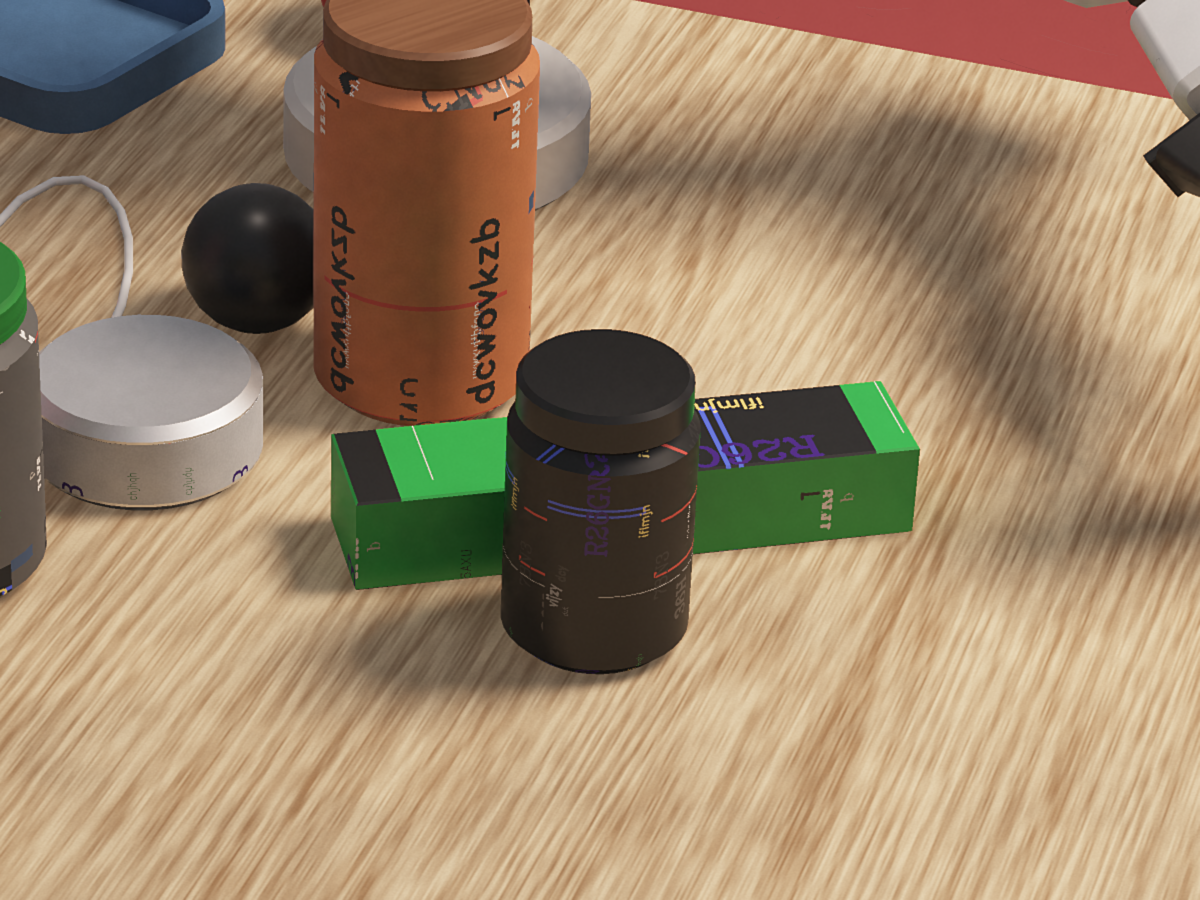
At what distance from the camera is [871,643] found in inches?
53.83

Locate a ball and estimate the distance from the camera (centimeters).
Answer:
[251,258], 148.7 centimeters

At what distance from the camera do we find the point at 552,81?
5.358 ft

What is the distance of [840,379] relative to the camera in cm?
151.3

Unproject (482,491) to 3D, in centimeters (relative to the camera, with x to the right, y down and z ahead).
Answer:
(-4.0, 1.4, 137.2)

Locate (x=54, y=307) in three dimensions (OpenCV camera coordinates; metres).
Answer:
(-0.209, -0.055, 1.534)

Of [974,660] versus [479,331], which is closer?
[974,660]

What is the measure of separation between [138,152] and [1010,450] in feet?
1.305

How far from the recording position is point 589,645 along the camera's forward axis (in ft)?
4.370

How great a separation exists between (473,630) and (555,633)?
4.2cm

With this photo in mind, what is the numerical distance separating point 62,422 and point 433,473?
0.135 m

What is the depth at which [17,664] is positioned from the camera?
1.337 meters

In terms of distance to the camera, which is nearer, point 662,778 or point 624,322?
point 662,778

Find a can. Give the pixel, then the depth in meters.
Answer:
[149,412], 1.408 meters

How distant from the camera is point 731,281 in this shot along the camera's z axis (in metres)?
1.572

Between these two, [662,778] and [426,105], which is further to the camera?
[426,105]

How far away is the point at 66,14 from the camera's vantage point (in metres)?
1.738

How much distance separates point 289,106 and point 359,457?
0.270 m

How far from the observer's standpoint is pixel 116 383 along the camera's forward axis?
1.423 m
